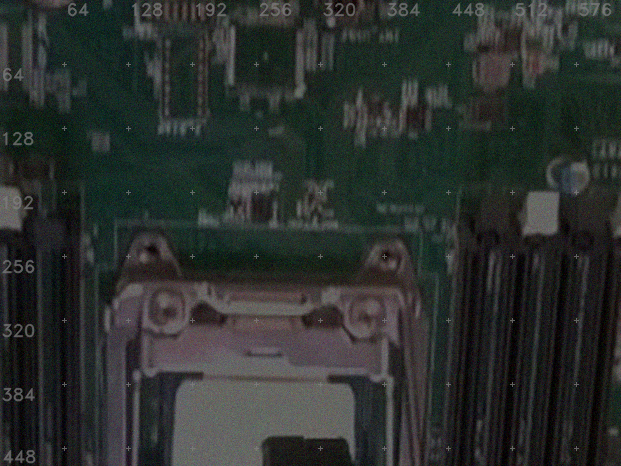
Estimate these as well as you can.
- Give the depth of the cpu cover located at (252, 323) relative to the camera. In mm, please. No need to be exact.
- It's roughly 206 millimeters from the lens.
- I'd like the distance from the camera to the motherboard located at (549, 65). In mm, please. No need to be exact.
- 205 millimeters from the camera.
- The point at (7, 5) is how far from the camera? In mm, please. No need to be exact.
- It's 195 millimeters away.
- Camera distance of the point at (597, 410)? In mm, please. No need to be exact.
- Around 218 millimeters.
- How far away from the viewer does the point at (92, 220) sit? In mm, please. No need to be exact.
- 206 millimeters.
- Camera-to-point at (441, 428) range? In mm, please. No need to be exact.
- The point at (441, 428) sits about 217 millimeters away.
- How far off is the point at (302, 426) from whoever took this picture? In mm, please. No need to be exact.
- Close to 209 millimeters.
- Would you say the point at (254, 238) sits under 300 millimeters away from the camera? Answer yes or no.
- Yes
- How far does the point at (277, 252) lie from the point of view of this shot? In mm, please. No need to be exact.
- It's roughly 210 millimeters from the lens.
